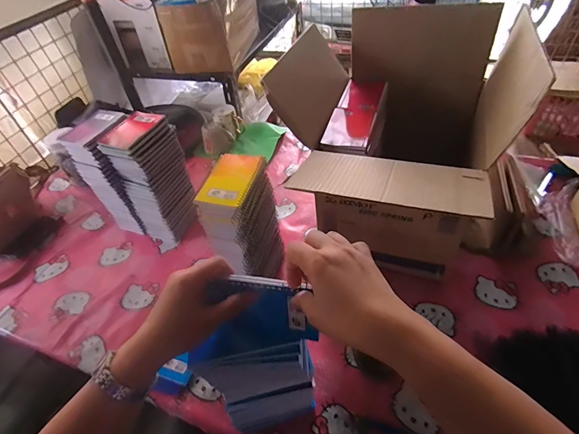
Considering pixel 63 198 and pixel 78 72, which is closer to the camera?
pixel 63 198

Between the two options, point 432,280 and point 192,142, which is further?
point 192,142

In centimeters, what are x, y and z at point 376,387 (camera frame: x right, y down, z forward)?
(15.4, 30.3, 58.4)

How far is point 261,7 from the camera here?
150.4 cm

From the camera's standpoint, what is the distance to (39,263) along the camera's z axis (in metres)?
0.843

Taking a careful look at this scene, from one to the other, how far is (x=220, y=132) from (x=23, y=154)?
619mm

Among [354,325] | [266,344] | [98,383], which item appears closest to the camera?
[354,325]

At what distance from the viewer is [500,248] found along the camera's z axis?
0.725 m

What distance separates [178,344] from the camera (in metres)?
0.335

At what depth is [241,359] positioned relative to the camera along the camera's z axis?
38.4cm

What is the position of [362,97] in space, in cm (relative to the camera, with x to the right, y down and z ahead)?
(17.3, -28.5, 81.4)

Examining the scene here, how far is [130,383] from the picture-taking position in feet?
1.055

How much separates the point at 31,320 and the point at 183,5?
0.955m

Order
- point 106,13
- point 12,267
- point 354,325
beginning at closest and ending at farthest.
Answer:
point 354,325
point 12,267
point 106,13

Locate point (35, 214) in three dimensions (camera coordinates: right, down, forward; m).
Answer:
(-0.719, -0.007, 0.958)

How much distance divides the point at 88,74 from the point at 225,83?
506mm

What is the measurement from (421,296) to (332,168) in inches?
14.06

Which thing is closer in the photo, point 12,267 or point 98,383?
point 98,383

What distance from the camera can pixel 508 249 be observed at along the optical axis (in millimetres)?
711

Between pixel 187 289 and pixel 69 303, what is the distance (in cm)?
59.6

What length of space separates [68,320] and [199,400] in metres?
0.368

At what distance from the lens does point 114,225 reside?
93.9 centimetres

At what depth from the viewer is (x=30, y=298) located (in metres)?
0.778
